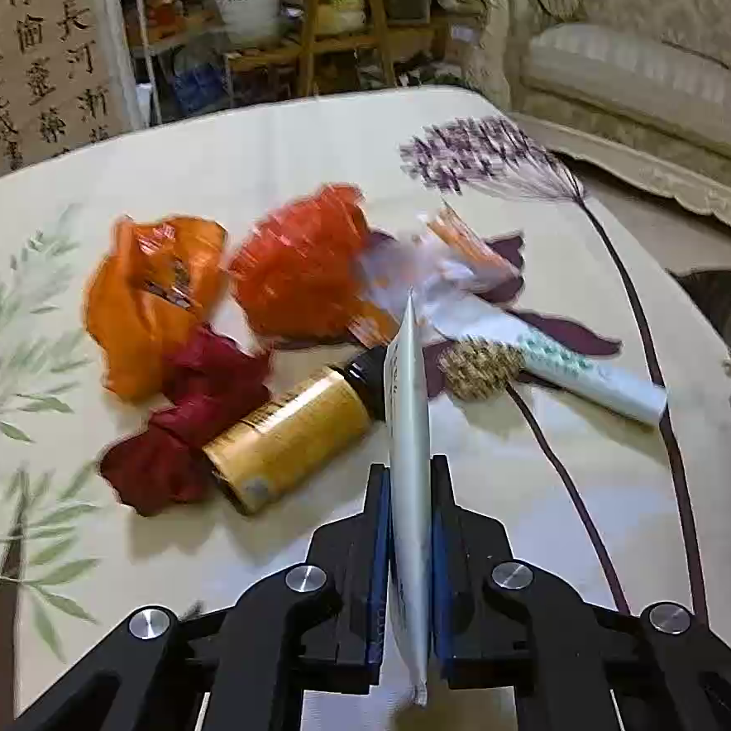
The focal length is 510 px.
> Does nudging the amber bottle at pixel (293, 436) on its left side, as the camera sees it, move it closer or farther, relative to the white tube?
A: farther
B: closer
B
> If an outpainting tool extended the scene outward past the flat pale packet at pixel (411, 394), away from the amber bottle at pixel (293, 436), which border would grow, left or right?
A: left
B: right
B
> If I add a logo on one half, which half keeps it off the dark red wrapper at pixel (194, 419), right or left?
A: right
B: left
A
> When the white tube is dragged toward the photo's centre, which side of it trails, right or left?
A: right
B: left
A
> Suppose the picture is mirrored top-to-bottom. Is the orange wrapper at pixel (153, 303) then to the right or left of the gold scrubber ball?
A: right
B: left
B
